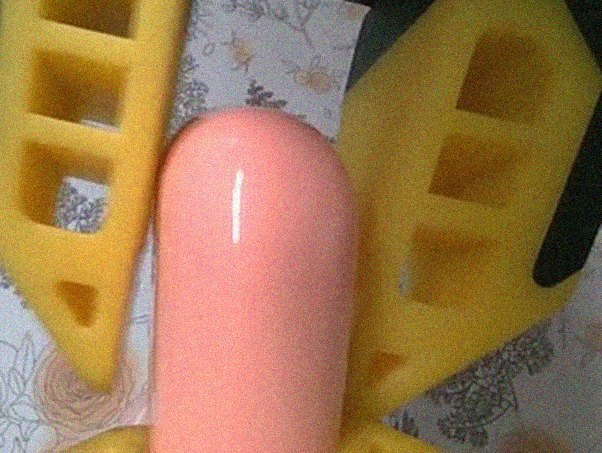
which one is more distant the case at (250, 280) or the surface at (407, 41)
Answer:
the surface at (407, 41)
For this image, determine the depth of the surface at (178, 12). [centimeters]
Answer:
7.9 centimetres
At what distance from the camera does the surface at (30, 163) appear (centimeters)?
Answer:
8.3 centimetres
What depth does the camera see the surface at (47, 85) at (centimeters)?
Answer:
8.3 centimetres
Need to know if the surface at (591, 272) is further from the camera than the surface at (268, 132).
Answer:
yes
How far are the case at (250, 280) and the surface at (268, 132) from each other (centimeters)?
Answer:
1.6 centimetres
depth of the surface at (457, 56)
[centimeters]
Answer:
8.4 centimetres
